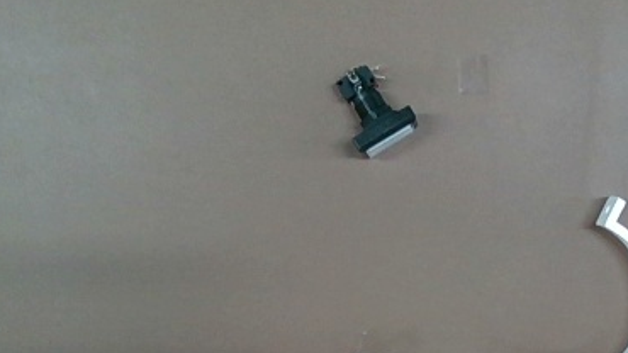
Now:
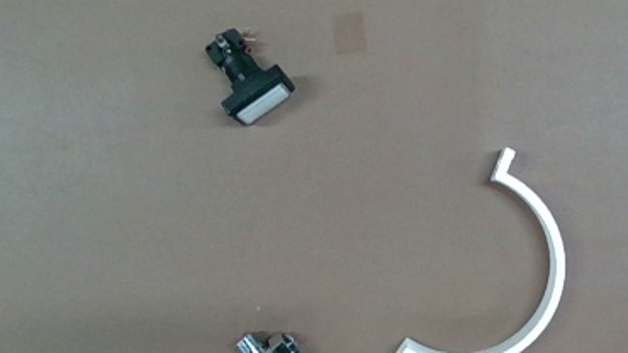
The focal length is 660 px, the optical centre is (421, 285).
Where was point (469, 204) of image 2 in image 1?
[573, 246]
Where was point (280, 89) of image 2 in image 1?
[409, 128]
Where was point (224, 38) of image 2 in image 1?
[357, 74]
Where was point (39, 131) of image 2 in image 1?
[166, 151]
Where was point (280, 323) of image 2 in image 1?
[385, 348]
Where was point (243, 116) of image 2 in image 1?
[370, 151]
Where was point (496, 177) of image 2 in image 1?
[604, 223]
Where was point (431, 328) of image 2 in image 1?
out of view
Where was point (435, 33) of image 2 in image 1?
[556, 81]
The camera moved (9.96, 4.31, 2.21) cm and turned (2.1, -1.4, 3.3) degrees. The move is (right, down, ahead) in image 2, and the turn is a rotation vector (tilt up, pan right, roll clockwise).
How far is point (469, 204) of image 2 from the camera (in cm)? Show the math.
Match in image 1: (573, 246)
Lens distortion: small
With the camera's turn undone = (573, 246) rotated by (-2.1, 1.4, -3.3) degrees = (588, 261)
Parallax in x = 588 − 469 = 119 px
Pixels from centre = 588 − 421 = 167 px
Depth = (focal length × move right − pixels from centre × move ahead) / parallax = (660 × 9.96 − 167 × 2.21) / 119 = (6573.6 − 369.07) / 119 = 6204.53 / 119 = 52.1 cm
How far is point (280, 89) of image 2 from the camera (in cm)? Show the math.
Match in image 1: (409, 128)
Lens distortion: small
With the camera's turn undone = (409, 128) rotated by (-2.1, 1.4, -3.3) degrees = (417, 154)
Parallax in x = 417 − 280 = 137 px
Pixels from centre = 417 − 421 = -4 px
Depth = (focal length × move right − pixels from centre × move ahead) / parallax = (660 × 9.96 − (-4) × 2.21) / 137 = (6573.6 − (-8.84)) / 137 = 6582.44 / 137 = 48.0 cm
